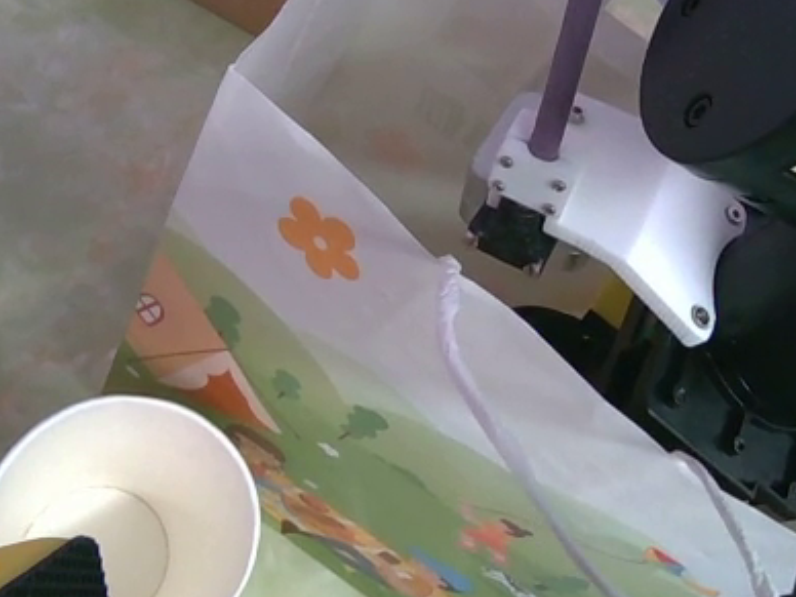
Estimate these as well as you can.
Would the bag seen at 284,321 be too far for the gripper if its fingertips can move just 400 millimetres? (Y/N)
N
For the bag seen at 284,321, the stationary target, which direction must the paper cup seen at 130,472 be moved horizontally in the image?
right
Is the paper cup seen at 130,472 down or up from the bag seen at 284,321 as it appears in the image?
down
